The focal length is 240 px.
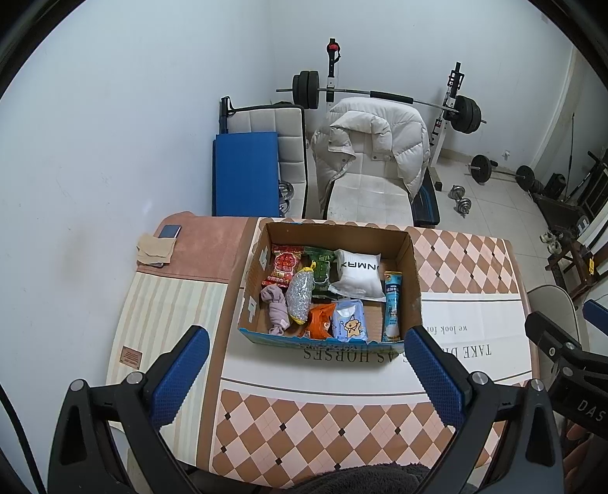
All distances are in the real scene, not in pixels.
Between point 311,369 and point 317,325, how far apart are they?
0.338ft

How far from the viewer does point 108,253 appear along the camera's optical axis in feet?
1.586

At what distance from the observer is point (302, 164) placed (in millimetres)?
1150

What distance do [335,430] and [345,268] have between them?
348 millimetres

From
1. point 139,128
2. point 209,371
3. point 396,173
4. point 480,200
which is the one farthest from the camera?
point 480,200

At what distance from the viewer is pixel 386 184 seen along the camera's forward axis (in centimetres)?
119.7

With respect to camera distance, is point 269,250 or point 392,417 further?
point 269,250

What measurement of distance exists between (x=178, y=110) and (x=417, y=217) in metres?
1.495

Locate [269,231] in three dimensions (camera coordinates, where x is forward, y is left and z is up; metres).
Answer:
(0.557, 0.081, 0.036)

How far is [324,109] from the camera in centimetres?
177.9

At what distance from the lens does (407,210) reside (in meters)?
1.085

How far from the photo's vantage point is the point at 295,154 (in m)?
1.113

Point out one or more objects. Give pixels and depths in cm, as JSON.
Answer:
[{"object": "beige cloth", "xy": [153, 252], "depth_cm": 62.1}, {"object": "silvery pouch", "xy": [299, 297], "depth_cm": 47.7}, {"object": "white jacket", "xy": [370, 149], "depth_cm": 112.9}, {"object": "phone", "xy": [169, 231], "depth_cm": 68.4}, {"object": "orange bag", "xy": [322, 322], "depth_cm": 47.1}, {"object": "tall tube", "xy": [394, 305], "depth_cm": 47.9}]

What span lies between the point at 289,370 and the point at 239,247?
1.143ft

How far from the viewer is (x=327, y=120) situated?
1059mm

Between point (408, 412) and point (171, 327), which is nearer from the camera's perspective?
point (408, 412)

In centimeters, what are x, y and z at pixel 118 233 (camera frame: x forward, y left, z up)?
(51.7, 51.7, 4.4)

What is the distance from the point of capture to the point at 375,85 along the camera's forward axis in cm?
165.7
